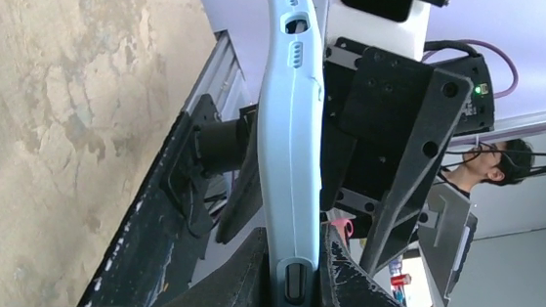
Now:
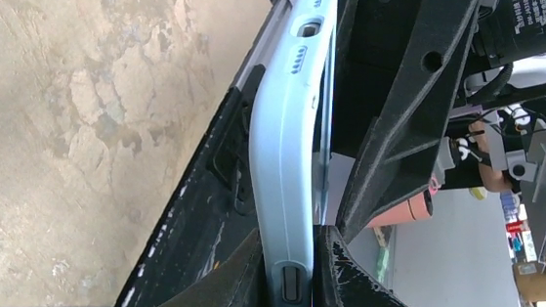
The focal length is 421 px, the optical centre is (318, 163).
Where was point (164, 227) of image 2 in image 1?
[121, 241]
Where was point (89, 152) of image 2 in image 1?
[58, 151]
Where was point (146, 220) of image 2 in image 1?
[104, 231]
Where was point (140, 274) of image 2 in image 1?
[96, 288]
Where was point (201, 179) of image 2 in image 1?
[155, 196]
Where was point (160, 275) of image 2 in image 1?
[115, 291]
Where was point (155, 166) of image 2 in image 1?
[115, 177]
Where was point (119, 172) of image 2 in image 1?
[84, 177]
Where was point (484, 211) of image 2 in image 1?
hidden
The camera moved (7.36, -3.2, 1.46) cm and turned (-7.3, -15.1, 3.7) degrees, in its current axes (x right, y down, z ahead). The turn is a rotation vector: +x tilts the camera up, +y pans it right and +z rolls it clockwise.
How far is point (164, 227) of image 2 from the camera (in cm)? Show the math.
Same point in image 1: (121, 241)
Lens distortion: small
Corrected for the turn = (121, 241) rotated by (7.3, 15.1, -3.7) degrees = (249, 190)
Disparity in x = 249 - 164 = 85 px
Pixels from centre = 249 - 318 = -69 px
Depth = (focal length × move right - pixels from centre × move ahead) / disparity = (421 × 7.36 - (-69) × 1.46) / 85 = (3098.56 - (-100.74)) / 85 = 3199.3 / 85 = 37.6 cm
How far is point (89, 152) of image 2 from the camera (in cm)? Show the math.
Same point in image 1: (58, 151)
Lens distortion: small
Corrected for the turn = (58, 151) rotated by (7.3, 15.1, -3.7) degrees = (189, 113)
Disparity in x = 189 - 89 = 100 px
Pixels from centre = 189 - 318 = -129 px
Depth = (focal length × move right - pixels from centre × move ahead) / disparity = (421 × 7.36 - (-129) × 1.46) / 100 = (3098.56 - (-188.34)) / 100 = 3286.9 / 100 = 32.9 cm
